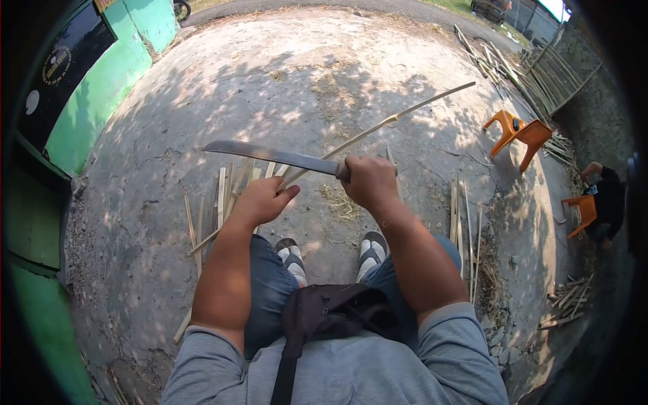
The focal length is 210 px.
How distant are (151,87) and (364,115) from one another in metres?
1.819

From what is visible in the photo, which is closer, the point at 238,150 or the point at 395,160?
the point at 238,150

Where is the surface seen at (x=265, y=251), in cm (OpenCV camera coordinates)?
(-12.0, 9.0, 39.7)

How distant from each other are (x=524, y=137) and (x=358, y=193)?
119.2 cm

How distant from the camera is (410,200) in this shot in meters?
0.857

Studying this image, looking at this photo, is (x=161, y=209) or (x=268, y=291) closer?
(x=268, y=291)

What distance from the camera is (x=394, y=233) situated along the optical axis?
33.2cm

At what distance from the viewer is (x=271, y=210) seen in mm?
349

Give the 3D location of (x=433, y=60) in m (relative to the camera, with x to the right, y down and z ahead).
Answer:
(0.900, -1.215, 1.230)

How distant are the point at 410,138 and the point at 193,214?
1070mm

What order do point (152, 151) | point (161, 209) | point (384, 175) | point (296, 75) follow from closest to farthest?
1. point (384, 175)
2. point (161, 209)
3. point (152, 151)
4. point (296, 75)

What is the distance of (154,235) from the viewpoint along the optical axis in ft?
2.233

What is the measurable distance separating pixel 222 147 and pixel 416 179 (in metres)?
0.807

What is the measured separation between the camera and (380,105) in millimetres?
1023

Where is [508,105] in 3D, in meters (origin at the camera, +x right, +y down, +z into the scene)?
(1.666, -0.915, 1.143)

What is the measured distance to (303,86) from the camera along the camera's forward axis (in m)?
1.042

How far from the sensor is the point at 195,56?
125.1cm

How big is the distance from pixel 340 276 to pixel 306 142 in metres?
0.592

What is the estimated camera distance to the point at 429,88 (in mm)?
1094

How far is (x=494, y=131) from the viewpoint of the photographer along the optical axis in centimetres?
99.9

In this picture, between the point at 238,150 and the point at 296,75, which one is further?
the point at 296,75

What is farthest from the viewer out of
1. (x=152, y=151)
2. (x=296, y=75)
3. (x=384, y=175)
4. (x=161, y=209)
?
(x=296, y=75)

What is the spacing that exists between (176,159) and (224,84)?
59.9 centimetres
